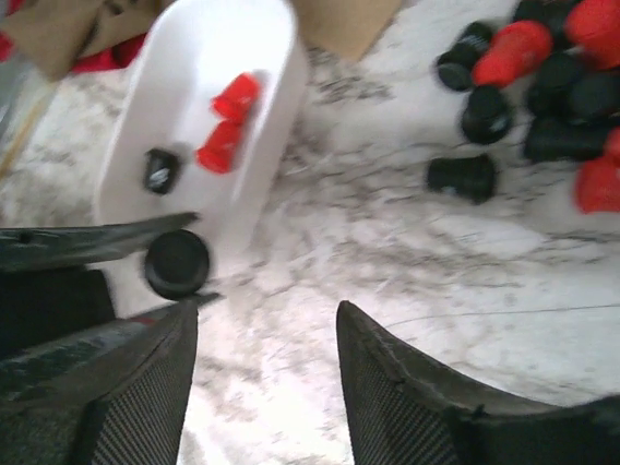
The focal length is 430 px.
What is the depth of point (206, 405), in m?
0.397
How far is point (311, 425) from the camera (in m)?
0.348
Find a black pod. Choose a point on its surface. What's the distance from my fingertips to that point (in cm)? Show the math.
Where the fingertips would meet: pixel (256, 315), depth: about 14.9 cm
Black pod: pixel (468, 178), depth: about 29.2 cm
Forward = object depth - fingertip depth = 29.2 - 14.9 = 14.3 cm
Right of the fingertips: about 14.0 cm
Down from the fingertips: about -7.6 cm
Distance = sqrt(forward^2 + right^2 + down^2) = sqrt(14.3^2 + 14.0^2 + (-7.6)^2) = 21.4 cm
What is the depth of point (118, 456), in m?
0.074
